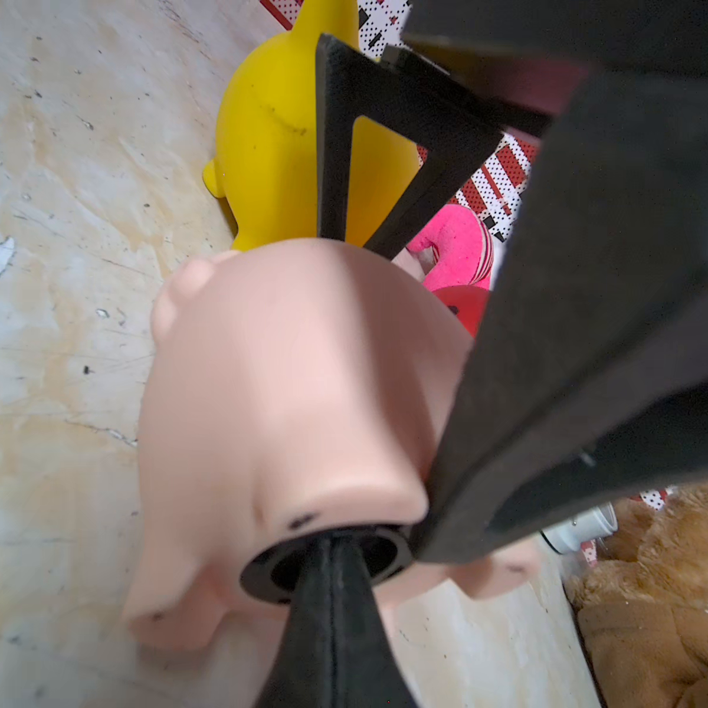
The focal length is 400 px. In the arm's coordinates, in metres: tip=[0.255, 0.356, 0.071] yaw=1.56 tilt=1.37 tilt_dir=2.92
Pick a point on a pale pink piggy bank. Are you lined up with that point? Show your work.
Pale pink piggy bank: pixel (310, 362)
Spot straight below the gripper: (329, 573)
Offset right in the image ≈ -0.038 m
Offset up in the image ≈ 0.019 m
Image right, in the arm's axes = (cos(yaw), sin(yaw)) = (cos(1.56), sin(1.56)) = (0.011, 1.000)
Image up, in the arm's axes = (-sin(yaw), cos(yaw)) = (-1.000, 0.011)
Move = offset right · image right + offset up · image up = -0.038 · (0.011, 1.000) + 0.019 · (-1.000, 0.011) = (-0.019, -0.038) m
New position = tip + move = (0.255, 0.356) + (-0.019, -0.038) = (0.236, 0.318) m
Distance to move = √((-0.019)² + (-0.038)²) = 0.042 m
Lined up (within 0.02 m)? 0.042 ≥ 0.02, so no
